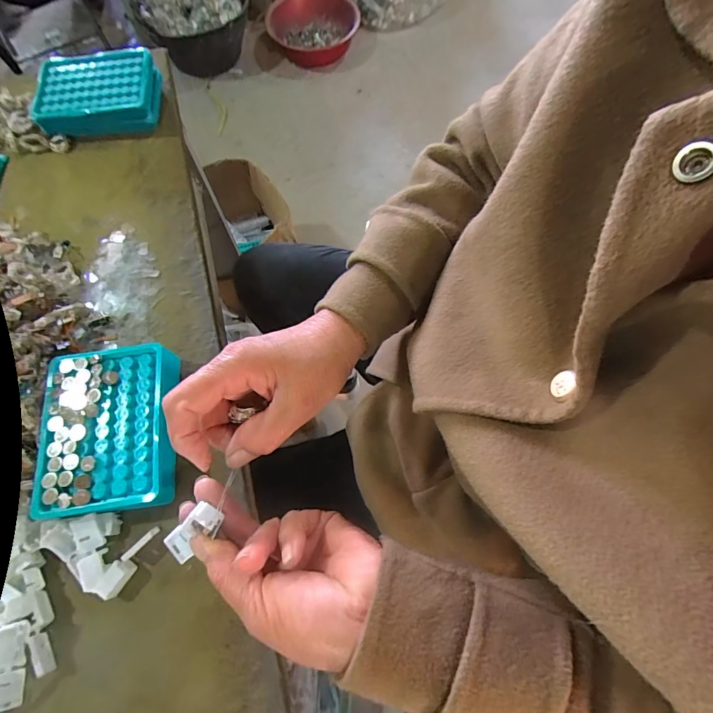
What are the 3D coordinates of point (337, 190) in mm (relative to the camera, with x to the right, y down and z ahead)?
(-65, -573, 1353)

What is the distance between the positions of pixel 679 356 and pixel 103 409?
14.76 inches

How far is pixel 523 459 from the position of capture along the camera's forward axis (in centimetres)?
19.5

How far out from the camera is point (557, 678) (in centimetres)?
18.9

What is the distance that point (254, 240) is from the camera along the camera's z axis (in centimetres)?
110.9

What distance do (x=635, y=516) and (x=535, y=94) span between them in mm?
230

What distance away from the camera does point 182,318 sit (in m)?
0.386

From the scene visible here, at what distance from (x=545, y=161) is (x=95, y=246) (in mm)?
429

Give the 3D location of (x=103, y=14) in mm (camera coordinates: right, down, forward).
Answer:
(-1057, -1432, 1639)

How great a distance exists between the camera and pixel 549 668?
0.628 feet

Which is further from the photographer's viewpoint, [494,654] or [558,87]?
[494,654]

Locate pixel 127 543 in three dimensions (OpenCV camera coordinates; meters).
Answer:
(-0.181, 0.148, 0.310)

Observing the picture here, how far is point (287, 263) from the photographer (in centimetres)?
48.9

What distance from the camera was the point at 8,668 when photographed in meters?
0.257

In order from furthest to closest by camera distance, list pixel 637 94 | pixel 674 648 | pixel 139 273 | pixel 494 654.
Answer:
pixel 139 273 > pixel 494 654 > pixel 637 94 > pixel 674 648

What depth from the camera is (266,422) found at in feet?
0.757

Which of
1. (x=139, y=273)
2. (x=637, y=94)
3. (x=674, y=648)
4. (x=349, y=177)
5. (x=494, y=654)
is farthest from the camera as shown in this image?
(x=349, y=177)

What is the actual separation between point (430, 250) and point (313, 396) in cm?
13.5

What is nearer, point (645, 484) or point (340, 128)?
point (645, 484)

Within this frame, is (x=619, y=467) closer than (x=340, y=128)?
Yes

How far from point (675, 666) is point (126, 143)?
611 millimetres

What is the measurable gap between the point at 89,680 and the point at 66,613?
4.9 cm

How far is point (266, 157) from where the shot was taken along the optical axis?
1.454m
